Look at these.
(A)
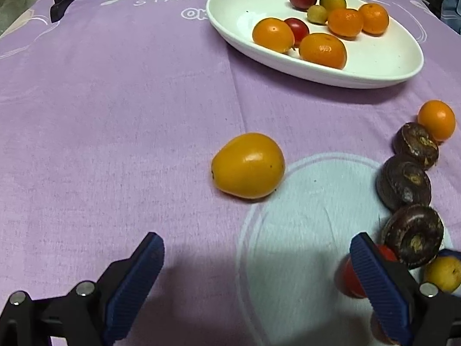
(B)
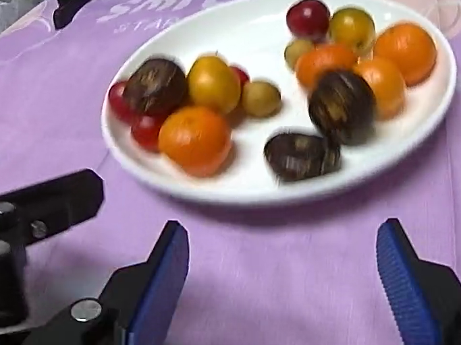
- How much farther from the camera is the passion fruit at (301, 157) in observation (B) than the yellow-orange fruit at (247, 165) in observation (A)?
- 0.080 m
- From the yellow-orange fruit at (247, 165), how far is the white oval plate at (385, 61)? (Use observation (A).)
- 0.236 m
